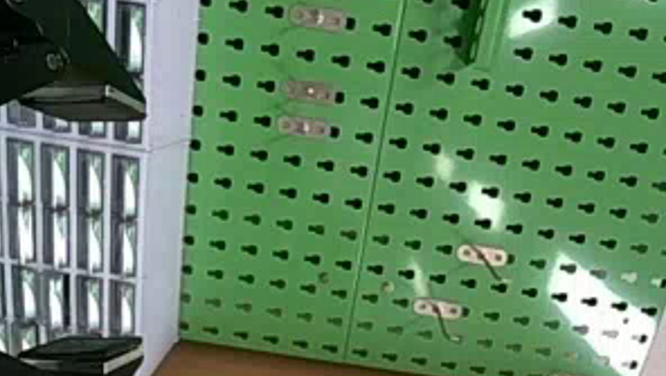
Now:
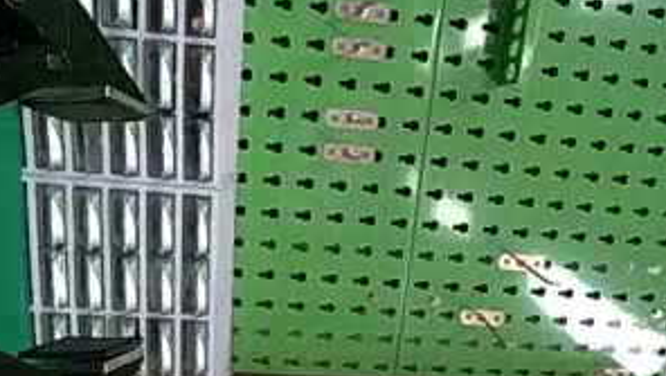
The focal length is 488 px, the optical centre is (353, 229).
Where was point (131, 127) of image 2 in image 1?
hidden
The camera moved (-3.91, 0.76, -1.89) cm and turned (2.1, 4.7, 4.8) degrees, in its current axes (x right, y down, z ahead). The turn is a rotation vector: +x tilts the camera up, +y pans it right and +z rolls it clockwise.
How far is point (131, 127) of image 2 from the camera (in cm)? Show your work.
Same point in image 1: hidden, so can't triangulate
Estimated depth ≈ 60.7 cm
